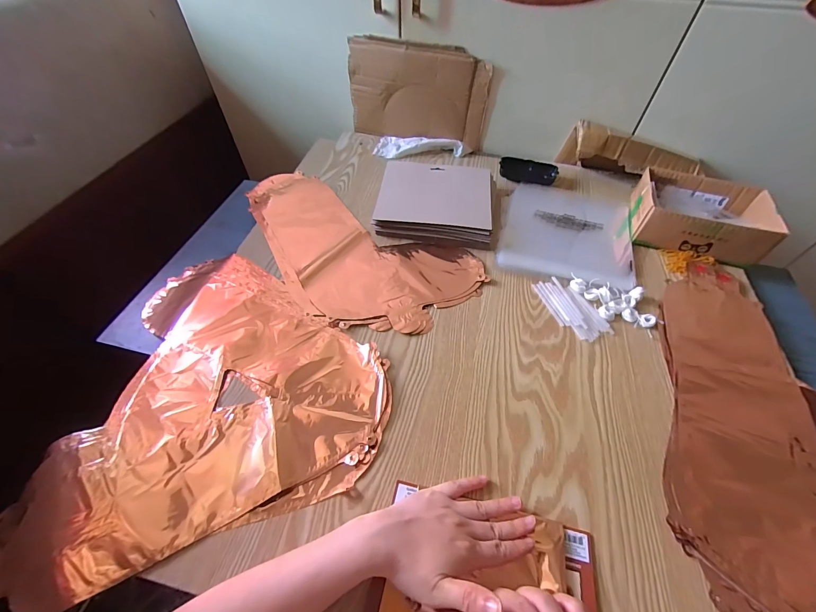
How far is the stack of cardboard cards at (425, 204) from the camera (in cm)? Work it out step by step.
Edges: (375, 202), (493, 217)
Actual size: about 20.8 cm
Size in pixels = sqrt((493 - 375)^2 + (217 - 202)^2) = 119 px
Focal length: about 350 px
Distance = focal length * actual size / size in pixels = 350 * 20.8 / 119 = 61.2 cm
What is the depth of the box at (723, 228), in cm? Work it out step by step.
Edges: (630, 201), (788, 235)
Actual size: about 26.5 cm
Size in pixels = sqrt((788 - 630)^2 + (235 - 201)^2) = 162 px
Distance = focal length * actual size / size in pixels = 350 * 26.5 / 162 = 57.3 cm
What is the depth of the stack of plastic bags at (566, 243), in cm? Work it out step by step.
Edges: (500, 233), (633, 256)
Actual size: about 23.3 cm
Size in pixels = sqrt((633 - 500)^2 + (256 - 233)^2) = 135 px
Distance = focal length * actual size / size in pixels = 350 * 23.3 / 135 = 60.4 cm
